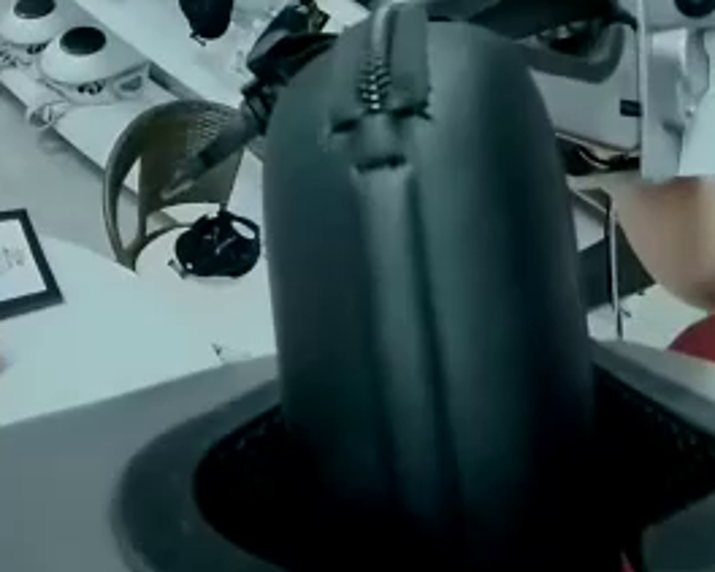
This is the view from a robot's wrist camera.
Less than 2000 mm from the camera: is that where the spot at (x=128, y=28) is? yes
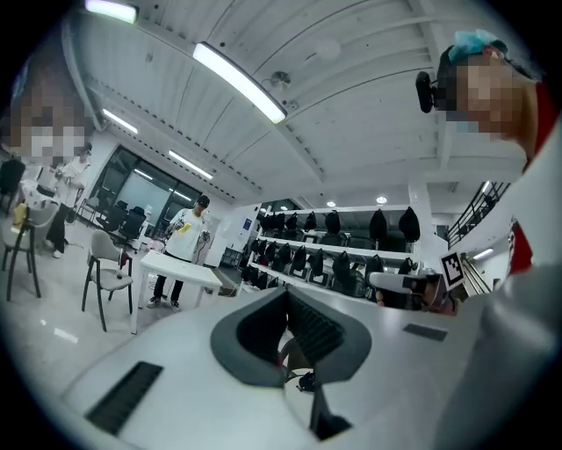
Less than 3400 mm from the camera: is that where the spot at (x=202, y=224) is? yes
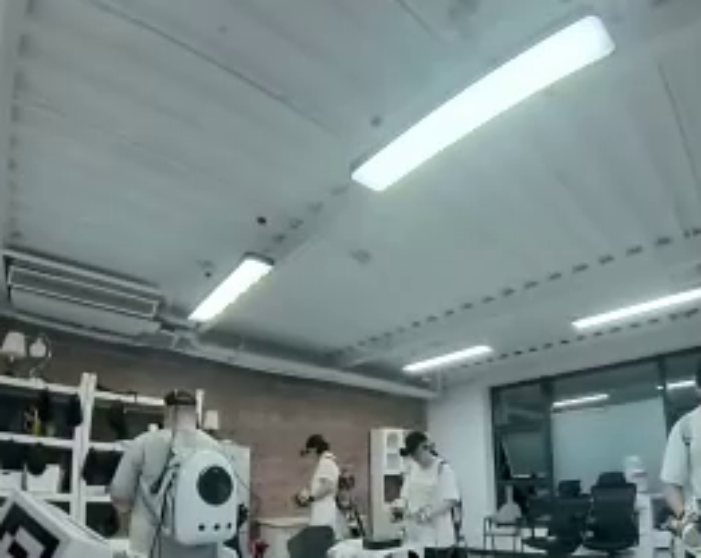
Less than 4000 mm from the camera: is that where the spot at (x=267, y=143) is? yes
